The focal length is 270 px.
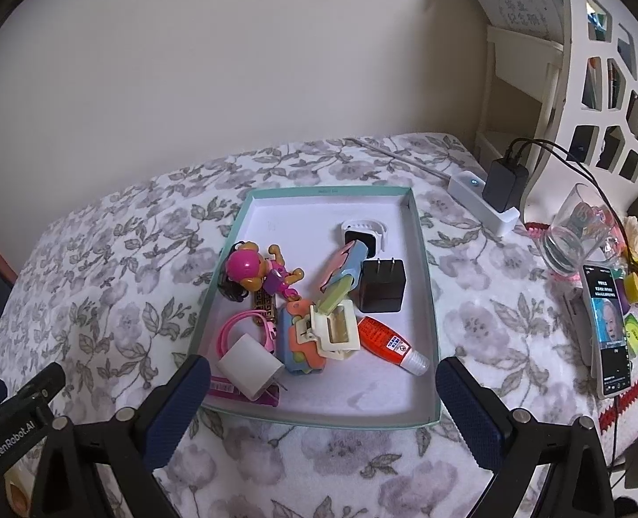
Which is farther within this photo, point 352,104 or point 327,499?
point 352,104

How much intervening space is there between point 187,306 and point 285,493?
0.240 m

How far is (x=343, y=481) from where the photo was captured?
0.557 feet

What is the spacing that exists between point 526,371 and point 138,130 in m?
0.820

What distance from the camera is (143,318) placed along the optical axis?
0.992 ft

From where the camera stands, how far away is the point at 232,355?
0.684 ft

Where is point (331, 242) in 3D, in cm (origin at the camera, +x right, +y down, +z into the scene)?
(1.5, -2.1, 33.8)

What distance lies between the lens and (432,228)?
0.338 m

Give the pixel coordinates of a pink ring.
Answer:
[239, 328]

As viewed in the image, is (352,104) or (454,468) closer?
(454,468)

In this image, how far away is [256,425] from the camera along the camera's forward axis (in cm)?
21.1

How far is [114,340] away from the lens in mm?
283

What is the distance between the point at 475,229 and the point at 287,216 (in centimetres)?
26.4

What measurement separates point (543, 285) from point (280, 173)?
446 mm

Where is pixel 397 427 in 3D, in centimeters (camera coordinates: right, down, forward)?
(6.2, 13.2, 17.9)

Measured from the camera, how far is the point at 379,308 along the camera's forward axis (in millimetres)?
262

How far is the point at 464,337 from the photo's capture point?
239 mm

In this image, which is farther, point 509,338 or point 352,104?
point 352,104
